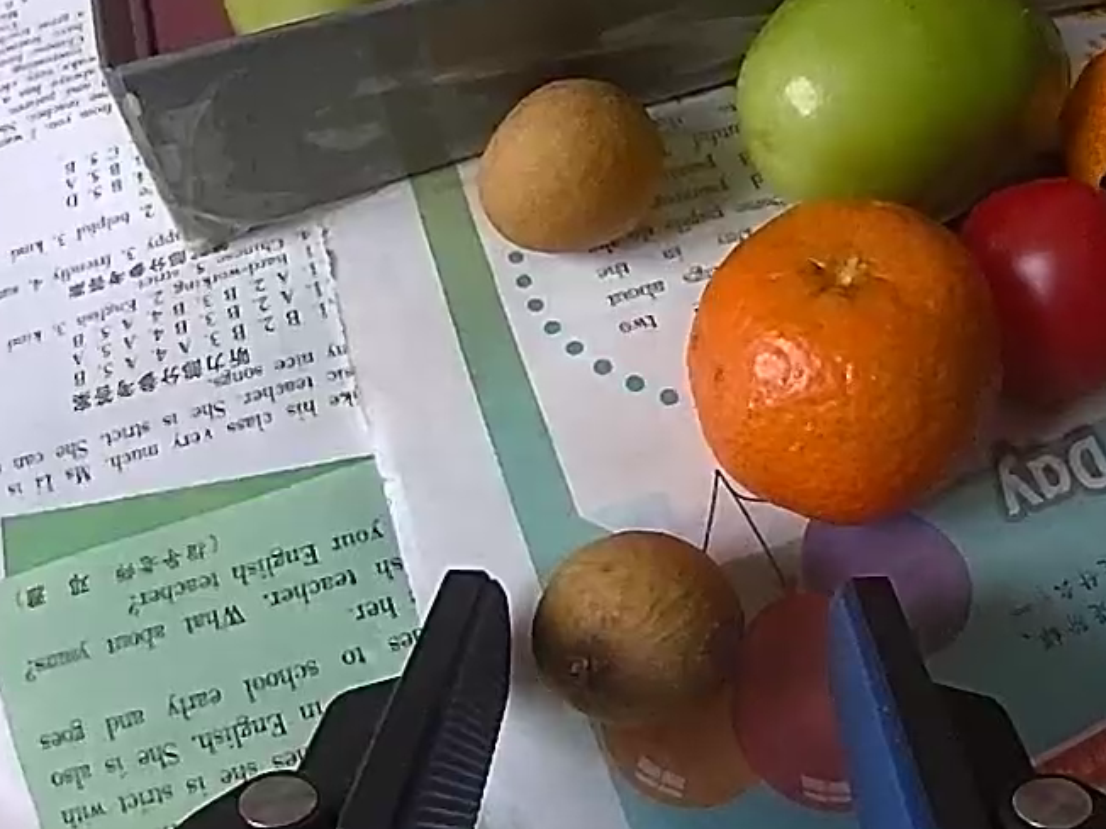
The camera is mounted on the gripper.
Checking the orange at (845,346) against the tomato at (1061,255), the one with less depth is the orange.
The real width of the orange at (845,346) is roughly 3.7cm.
The segment joining the tomato at (1061,255) and the orange at (845,346) has a length of 4.4cm.
